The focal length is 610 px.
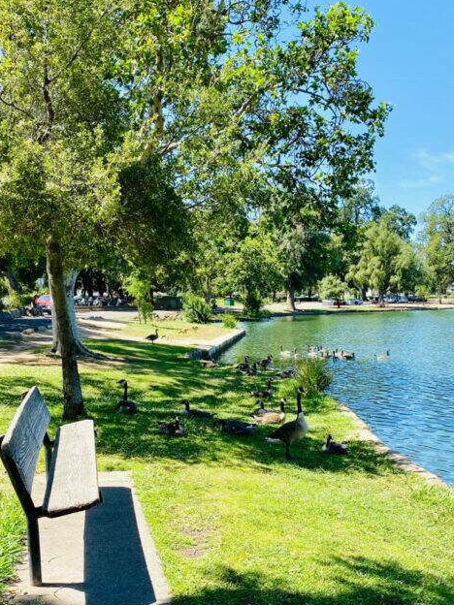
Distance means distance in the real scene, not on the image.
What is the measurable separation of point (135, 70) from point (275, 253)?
138ft

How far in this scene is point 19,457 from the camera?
15.7 feet

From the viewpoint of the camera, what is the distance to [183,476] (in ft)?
26.7

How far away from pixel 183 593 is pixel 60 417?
7.32 m

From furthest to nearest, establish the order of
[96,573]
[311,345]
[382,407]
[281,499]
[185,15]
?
[311,345], [382,407], [185,15], [281,499], [96,573]

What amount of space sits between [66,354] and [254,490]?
4.57 meters

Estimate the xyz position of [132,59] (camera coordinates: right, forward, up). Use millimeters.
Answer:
(-1906, 12912, 4945)

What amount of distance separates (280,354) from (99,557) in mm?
24958

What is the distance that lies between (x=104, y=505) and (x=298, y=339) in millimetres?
33805

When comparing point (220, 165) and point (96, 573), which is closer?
point (96, 573)

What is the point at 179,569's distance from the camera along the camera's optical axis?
16.8ft

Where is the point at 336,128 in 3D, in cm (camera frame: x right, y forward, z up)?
(288, 1610, 455)

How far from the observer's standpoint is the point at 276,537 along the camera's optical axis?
604 centimetres

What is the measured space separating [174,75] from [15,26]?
477 cm

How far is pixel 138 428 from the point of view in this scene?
11.0 m

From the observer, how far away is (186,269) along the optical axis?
77.2 feet

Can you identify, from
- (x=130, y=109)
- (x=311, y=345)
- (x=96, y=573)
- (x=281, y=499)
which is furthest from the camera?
(x=311, y=345)

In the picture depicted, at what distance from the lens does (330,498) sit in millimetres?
7930

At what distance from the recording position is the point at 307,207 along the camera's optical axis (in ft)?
54.4

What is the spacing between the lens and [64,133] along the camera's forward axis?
32.6ft

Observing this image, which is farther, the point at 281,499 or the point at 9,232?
the point at 9,232

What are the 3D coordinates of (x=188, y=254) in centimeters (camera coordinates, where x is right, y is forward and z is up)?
(-88, 1457, 112)

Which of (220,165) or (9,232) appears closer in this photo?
(9,232)
